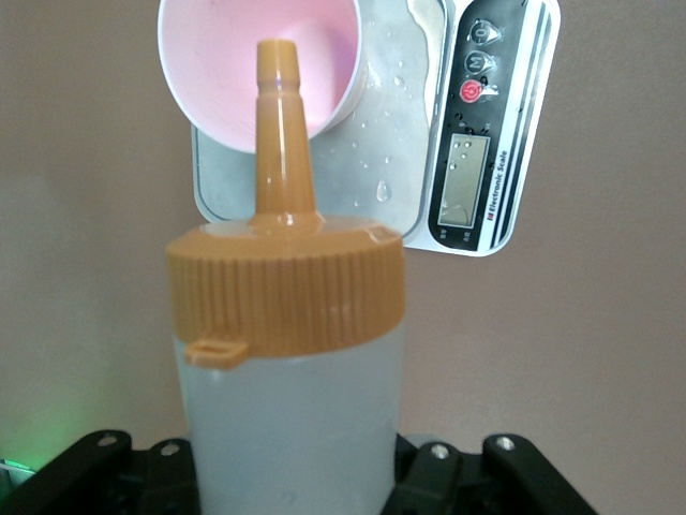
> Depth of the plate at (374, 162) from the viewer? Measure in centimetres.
23.6 centimetres
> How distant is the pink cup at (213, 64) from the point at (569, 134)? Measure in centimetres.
20.3 centimetres
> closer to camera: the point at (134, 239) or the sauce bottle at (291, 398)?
The sauce bottle at (291, 398)
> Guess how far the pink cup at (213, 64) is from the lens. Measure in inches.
6.3 inches
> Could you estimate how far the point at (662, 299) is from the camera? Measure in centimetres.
26.6 centimetres
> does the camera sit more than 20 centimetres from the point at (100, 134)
Yes
